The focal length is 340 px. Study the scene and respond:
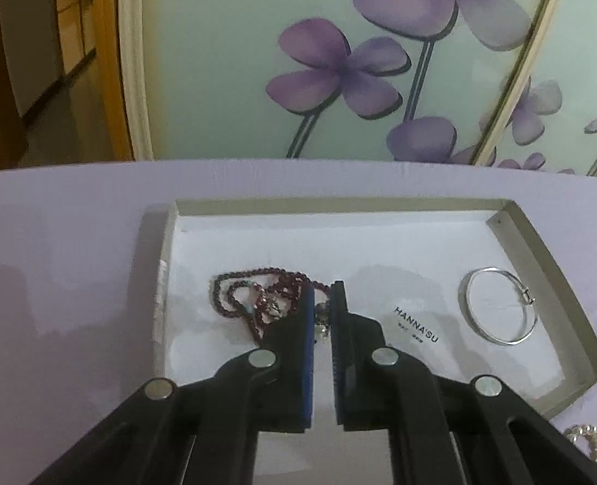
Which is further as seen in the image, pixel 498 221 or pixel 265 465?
pixel 498 221

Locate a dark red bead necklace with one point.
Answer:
(258, 292)

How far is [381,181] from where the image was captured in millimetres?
300

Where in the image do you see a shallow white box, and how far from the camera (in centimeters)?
[563,292], 21.1 centimeters

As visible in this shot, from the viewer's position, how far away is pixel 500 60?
55.6 centimetres

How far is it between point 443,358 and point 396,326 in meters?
0.04

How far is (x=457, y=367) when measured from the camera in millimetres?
188

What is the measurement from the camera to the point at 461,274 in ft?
0.78

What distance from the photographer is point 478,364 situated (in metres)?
0.19

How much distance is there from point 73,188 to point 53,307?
115 millimetres

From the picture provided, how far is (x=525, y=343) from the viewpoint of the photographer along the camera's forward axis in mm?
201

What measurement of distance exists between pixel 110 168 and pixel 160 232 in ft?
0.32

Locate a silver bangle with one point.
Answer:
(500, 305)

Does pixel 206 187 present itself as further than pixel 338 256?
Yes

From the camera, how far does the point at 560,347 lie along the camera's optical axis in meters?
0.20

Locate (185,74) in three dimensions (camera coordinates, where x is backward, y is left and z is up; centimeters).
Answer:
(-51.2, 20.5, 28.9)

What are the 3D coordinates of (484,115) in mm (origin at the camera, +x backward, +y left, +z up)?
(-677, -449, 301)

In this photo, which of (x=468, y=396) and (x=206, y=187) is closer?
(x=468, y=396)

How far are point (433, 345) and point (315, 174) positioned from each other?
17.6 centimetres

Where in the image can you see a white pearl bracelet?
[588, 441]

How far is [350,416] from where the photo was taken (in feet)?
0.22

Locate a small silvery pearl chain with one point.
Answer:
(321,319)
